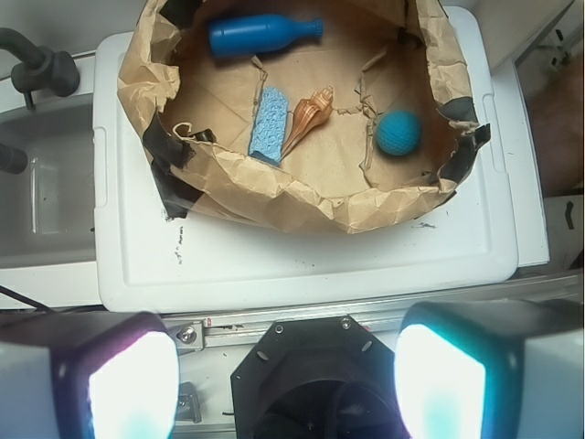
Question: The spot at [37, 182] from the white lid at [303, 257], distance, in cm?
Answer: 30.3 cm or so.

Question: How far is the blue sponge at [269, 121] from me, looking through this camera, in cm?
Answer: I'd estimate 27.0 cm.

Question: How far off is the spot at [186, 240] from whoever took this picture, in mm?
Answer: Roughly 282 mm from the viewpoint.

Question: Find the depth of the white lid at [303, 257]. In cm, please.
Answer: That's 28.0 cm.

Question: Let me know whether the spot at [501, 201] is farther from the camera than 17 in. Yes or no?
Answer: no

